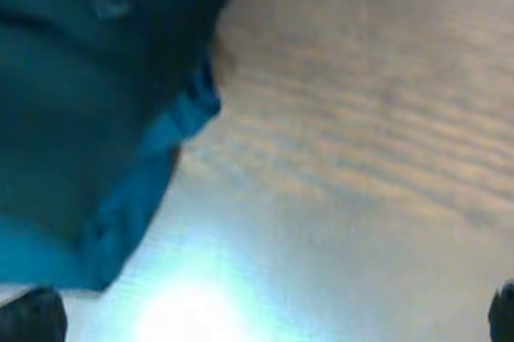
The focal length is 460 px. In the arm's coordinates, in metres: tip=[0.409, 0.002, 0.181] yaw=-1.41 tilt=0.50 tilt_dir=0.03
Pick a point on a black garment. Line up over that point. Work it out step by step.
Black garment: at (27, 7)
Going straight down, the gripper lands at: (255, 214)
Error right in the image ≈ -0.089 m
Error up in the image ≈ 0.088 m
Image right, in the arm's axes = (cos(yaw), sin(yaw)) = (cos(-1.41), sin(-1.41)) = (0.160, -0.987)
Image up, in the arm's axes = (-sin(yaw), cos(yaw)) = (0.987, 0.160)
Move = error right × image right + error up × image up = -0.089 × (0.160, -0.987) + 0.088 × (0.987, 0.160) = (0.073, 0.102) m
Goal = tip + move = (0.409, 0.002) + (0.073, 0.102) = (0.482, 0.104) m
Distance to move = √(0.073² + 0.102²) = 0.125 m
Lined up before the move (within 0.02 m)? 0.125 ≥ 0.02, so no
